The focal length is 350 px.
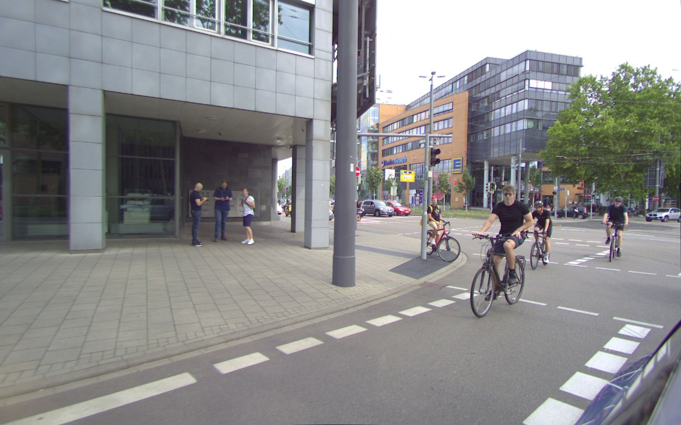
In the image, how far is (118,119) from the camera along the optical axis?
11418 mm

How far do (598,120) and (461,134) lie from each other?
27.7m

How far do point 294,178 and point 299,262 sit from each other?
834 cm

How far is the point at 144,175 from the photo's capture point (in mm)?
16903

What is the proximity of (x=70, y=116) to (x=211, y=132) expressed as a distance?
598 cm

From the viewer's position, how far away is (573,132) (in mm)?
47537

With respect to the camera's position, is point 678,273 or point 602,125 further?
point 602,125

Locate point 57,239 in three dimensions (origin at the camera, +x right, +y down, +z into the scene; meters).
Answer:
(-7.58, 0.83, 9.58)

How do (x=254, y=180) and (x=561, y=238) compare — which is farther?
(x=254, y=180)

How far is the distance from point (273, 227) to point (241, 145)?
4955mm

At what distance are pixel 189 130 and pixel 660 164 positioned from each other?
57897 millimetres

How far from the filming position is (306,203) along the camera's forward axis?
11.2m

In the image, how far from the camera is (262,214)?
19625mm

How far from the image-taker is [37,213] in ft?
37.0

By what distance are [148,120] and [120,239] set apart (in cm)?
395

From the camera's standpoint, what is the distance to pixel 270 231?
14.9 metres

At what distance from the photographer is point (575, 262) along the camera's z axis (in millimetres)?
9657

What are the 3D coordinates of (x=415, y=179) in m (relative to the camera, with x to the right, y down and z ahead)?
(15.80, -5.53, 70.23)

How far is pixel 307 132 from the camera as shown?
1115 centimetres

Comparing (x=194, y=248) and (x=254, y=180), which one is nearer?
(x=194, y=248)

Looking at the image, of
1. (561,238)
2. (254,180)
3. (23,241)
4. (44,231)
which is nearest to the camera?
(23,241)

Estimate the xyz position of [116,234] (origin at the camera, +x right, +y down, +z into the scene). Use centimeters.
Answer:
(-679, 77, 1090)

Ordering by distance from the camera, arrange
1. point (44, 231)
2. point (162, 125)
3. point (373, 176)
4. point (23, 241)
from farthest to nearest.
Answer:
point (373, 176) → point (162, 125) → point (44, 231) → point (23, 241)
